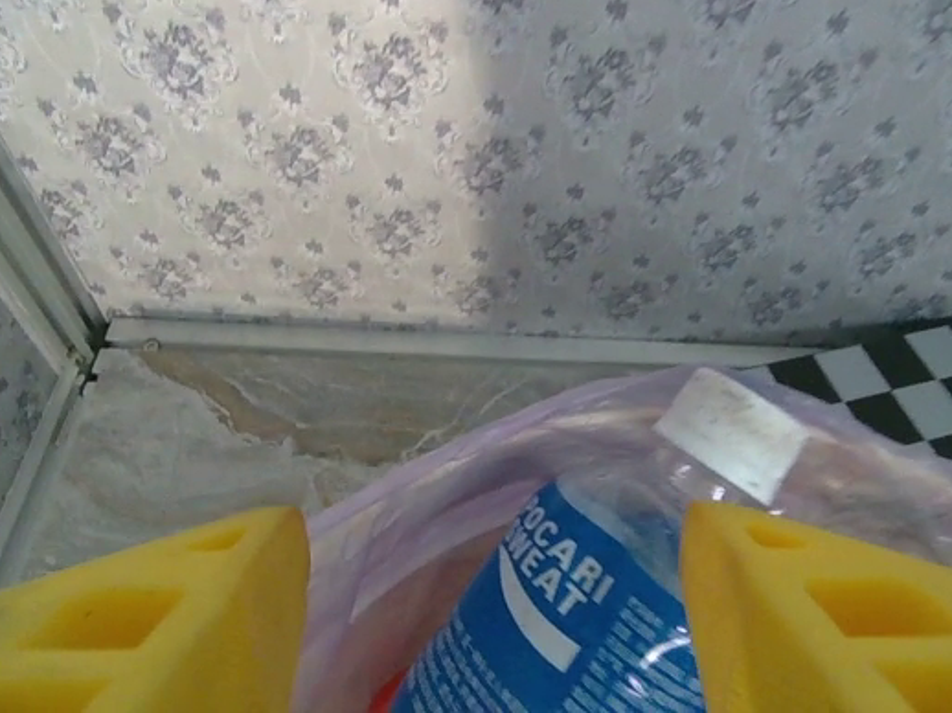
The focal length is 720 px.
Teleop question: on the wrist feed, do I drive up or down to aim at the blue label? Down.
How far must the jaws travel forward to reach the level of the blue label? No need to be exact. About 4 cm.
